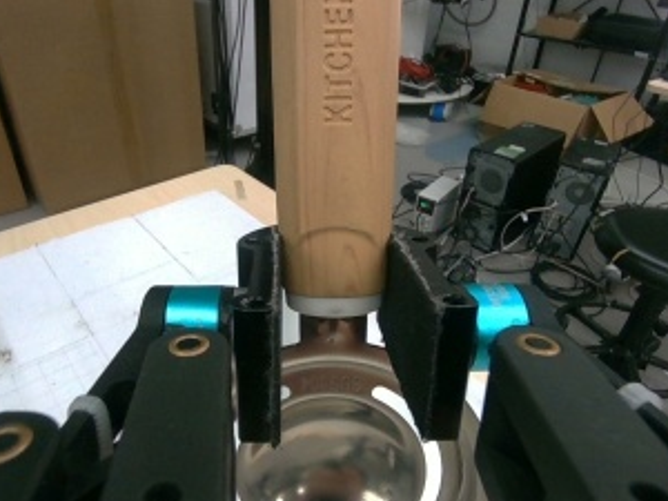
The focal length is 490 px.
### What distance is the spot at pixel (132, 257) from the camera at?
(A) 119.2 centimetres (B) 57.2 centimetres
B

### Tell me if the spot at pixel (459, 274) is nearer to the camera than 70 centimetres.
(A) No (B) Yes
A

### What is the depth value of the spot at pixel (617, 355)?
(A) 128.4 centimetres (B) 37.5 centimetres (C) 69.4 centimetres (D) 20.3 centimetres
A

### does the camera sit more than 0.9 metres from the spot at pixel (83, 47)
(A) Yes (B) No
A

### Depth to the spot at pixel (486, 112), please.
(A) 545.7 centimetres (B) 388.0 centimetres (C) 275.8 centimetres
C

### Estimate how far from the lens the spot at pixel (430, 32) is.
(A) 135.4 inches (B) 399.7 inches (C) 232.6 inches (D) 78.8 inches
A

